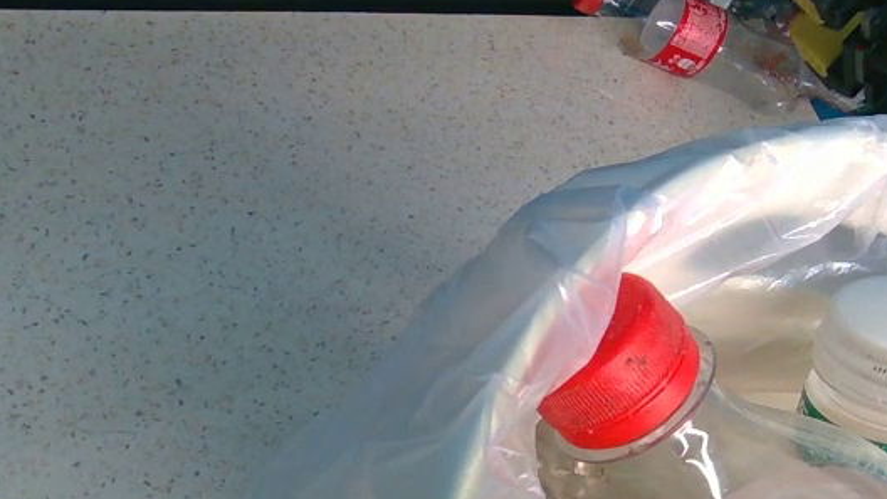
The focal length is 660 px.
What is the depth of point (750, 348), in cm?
15.4
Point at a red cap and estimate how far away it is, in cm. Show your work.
Position in the image: (640, 375)
Endpoints: (584, 447), (673, 309)
Span in pixels = √((673 − 584)² + (447 − 309)²) = 164 px
Physical span ≈ 2.7 cm
Distance = focal length × physical span / span in pixels = 660 × 2.7 / 164 = 10.9 cm
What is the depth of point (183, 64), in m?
0.44
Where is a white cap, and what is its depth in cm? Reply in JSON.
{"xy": [864, 348], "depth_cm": 13.5}
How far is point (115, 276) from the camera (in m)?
0.38
